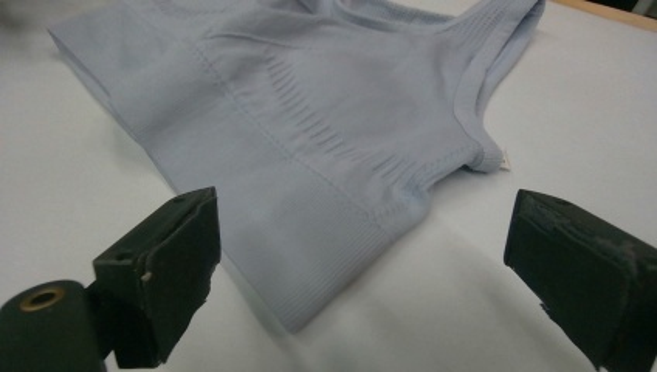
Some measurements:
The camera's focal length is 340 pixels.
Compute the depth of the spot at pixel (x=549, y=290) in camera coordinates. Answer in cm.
That's 8 centimetres.
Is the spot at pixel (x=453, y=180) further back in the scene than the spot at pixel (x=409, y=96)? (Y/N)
N
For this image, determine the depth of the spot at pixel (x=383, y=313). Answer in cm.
About 13 centimetres from the camera.
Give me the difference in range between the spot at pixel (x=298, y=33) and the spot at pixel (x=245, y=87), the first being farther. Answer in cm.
Depth difference is 3 centimetres.
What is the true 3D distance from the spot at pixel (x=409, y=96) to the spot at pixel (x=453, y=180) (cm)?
Just about 6 centimetres.
